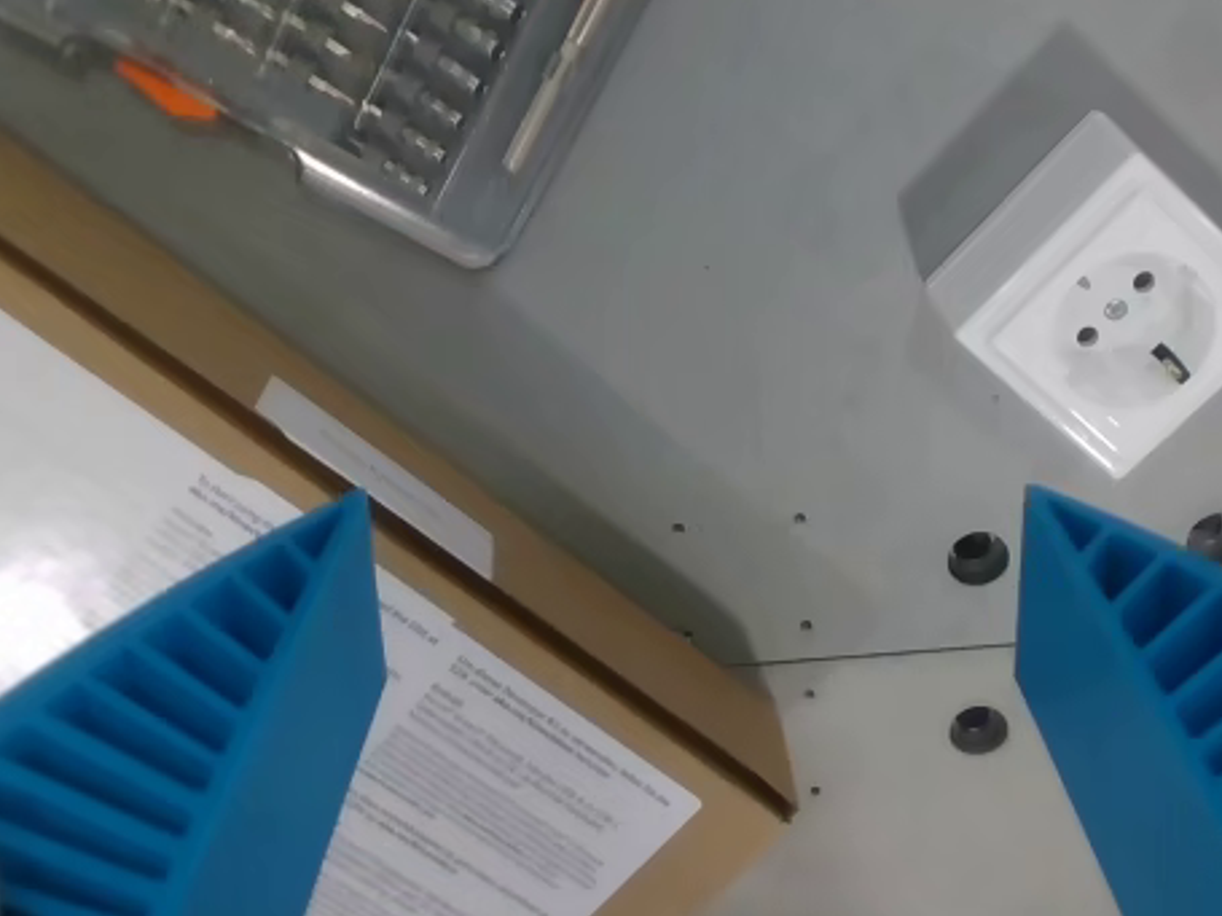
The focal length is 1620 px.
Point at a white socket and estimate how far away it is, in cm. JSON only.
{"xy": [1107, 302], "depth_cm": 41.4}
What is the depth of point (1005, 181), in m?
0.436
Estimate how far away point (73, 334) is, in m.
0.389
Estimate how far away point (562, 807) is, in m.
0.450
